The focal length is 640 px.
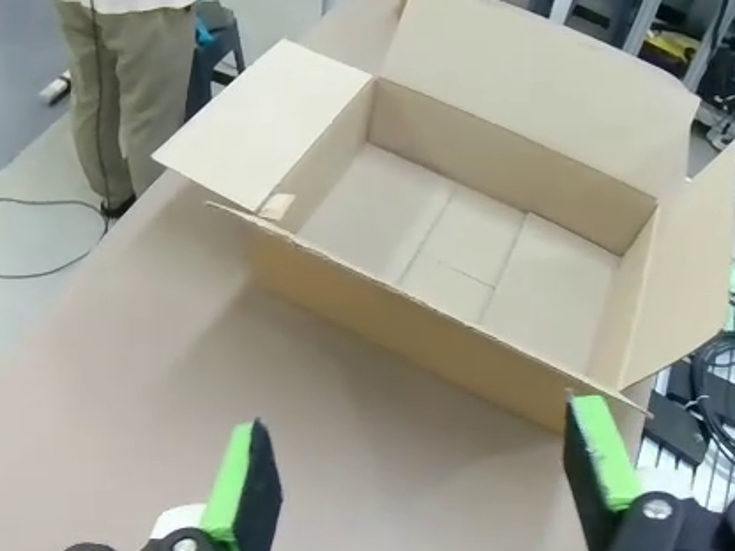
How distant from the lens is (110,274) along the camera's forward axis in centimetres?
62.7

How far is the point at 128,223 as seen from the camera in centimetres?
66.7

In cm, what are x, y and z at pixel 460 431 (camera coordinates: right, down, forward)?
(8.7, 14.6, 58.3)

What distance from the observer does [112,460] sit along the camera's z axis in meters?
0.52

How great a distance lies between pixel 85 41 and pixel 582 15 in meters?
2.21

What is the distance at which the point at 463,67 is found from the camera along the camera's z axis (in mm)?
665

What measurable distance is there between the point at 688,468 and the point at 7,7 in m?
2.86

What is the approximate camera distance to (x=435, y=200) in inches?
29.19

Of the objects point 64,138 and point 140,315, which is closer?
point 140,315

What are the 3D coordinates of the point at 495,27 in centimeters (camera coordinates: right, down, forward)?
(13.9, -26.5, 64.3)

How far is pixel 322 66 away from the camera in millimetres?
689

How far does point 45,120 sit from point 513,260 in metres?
1.82

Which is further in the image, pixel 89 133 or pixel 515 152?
pixel 89 133

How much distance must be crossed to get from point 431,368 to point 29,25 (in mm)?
2433

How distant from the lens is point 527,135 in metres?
0.67

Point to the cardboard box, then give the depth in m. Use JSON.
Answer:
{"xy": [405, 325], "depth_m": 0.573}

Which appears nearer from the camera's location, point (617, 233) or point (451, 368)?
point (451, 368)

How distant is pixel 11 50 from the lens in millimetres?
2122
